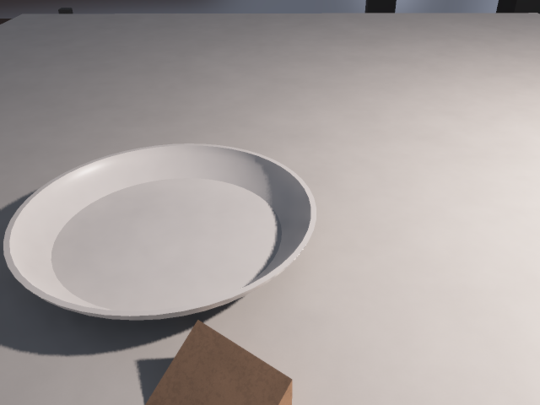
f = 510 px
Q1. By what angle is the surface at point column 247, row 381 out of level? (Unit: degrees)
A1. Approx. 34°.

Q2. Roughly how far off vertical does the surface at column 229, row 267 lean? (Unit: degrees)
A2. Approx. 90°.

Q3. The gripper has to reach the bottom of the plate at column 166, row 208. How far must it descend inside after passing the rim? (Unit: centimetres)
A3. Approx. 2.4 centimetres.

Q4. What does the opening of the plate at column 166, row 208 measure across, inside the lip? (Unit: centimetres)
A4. Approx. 23.2 centimetres.

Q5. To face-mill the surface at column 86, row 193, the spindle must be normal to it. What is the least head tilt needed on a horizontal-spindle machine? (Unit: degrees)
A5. Approx. 50°.

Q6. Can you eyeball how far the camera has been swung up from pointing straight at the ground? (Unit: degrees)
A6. Approx. 58°.

